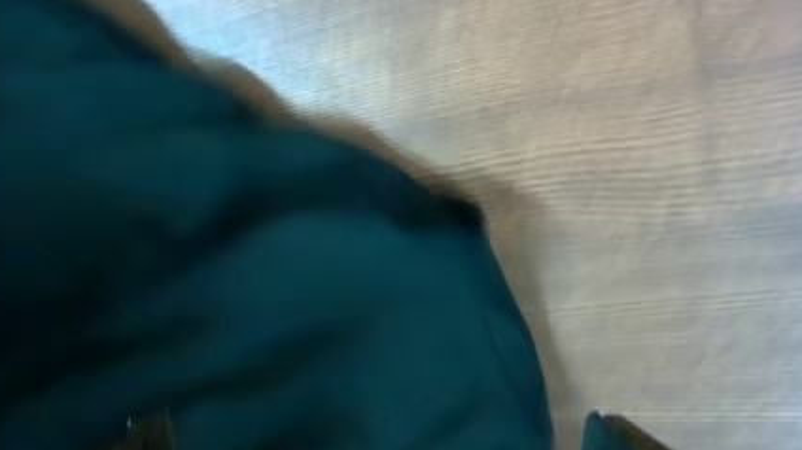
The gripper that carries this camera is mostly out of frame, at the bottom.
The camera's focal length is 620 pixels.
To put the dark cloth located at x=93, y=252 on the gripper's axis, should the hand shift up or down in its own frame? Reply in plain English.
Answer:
To aim directly at the dark cloth located at x=93, y=252, the end effector must shift, in its own frame, down.
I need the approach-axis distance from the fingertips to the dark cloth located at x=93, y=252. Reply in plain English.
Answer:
Measured along the approach axis, the fingertips are short of the dark cloth located at x=93, y=252 by 18.6 centimeters.
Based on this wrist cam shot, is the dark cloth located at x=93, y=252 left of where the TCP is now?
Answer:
Yes.
